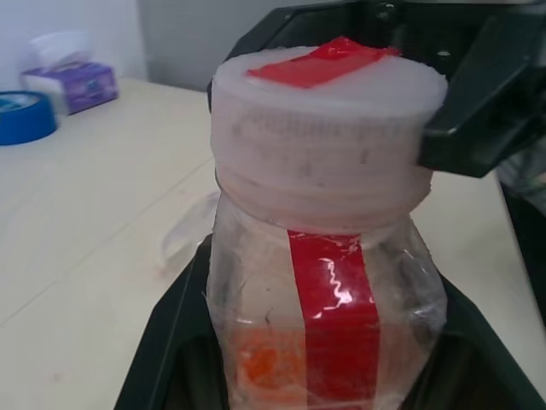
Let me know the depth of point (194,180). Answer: It's 16.6 inches away.
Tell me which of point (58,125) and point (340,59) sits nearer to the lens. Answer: Closer: point (340,59)
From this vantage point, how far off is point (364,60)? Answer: Maybe 2.7 inches.
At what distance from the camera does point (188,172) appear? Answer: Roughly 17.2 inches from the viewpoint.
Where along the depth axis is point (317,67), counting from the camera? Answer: It's 2.5 inches away.
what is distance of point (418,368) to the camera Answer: Roughly 2.4 inches from the viewpoint.
